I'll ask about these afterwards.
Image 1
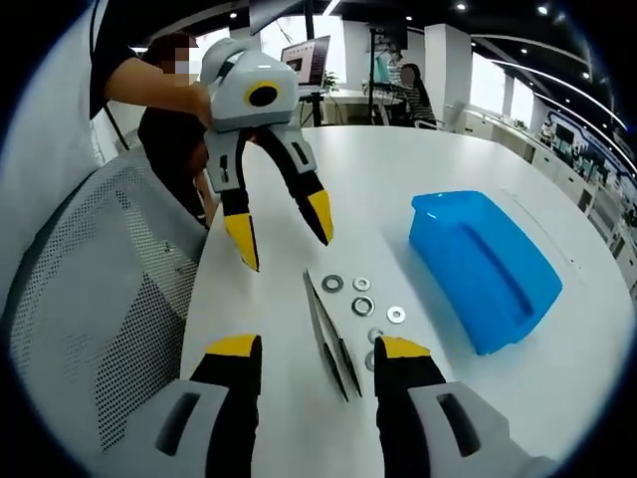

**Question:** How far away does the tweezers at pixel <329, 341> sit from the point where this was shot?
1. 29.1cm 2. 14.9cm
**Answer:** 2. 14.9cm

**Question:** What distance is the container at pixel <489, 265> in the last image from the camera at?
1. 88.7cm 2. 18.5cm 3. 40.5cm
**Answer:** 2. 18.5cm

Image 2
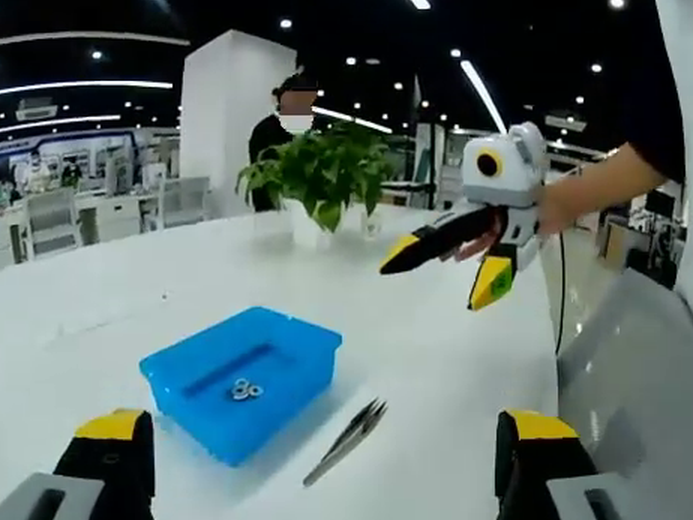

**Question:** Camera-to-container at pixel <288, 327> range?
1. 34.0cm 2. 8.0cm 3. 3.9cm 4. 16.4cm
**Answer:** 1. 34.0cm

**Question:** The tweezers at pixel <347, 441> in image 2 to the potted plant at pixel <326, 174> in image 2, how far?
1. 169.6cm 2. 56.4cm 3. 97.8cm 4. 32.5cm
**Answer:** 2. 56.4cm

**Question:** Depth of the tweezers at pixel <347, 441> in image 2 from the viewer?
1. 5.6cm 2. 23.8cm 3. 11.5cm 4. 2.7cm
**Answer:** 2. 23.8cm

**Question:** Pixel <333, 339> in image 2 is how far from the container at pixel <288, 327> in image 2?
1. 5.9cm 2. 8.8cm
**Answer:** 1. 5.9cm

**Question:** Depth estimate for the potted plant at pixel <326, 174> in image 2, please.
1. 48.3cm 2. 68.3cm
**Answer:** 2. 68.3cm

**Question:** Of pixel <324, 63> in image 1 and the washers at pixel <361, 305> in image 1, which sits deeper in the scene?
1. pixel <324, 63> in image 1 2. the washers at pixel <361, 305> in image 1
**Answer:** 1. pixel <324, 63> in image 1

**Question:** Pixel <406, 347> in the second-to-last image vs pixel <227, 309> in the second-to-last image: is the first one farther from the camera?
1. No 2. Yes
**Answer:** 1. No

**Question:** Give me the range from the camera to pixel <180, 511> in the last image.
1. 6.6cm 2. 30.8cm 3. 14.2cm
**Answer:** 3. 14.2cm

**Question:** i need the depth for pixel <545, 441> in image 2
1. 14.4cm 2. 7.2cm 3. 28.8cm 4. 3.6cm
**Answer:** 2. 7.2cm

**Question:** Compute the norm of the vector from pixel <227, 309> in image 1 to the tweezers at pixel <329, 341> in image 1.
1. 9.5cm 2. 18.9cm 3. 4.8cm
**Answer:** 1. 9.5cm

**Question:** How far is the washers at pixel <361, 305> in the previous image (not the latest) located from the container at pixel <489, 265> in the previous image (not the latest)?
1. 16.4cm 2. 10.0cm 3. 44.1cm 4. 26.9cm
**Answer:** 1. 16.4cm

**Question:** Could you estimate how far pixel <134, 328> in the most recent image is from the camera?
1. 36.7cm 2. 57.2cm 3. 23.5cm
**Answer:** 1. 36.7cm

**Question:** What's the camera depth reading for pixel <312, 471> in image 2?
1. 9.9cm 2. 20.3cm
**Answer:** 2. 20.3cm

